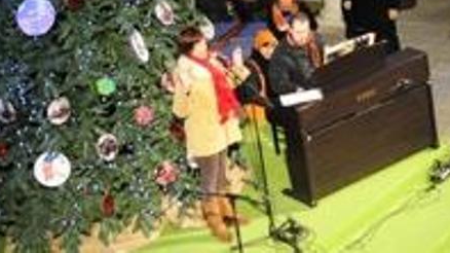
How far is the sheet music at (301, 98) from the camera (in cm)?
1081.2
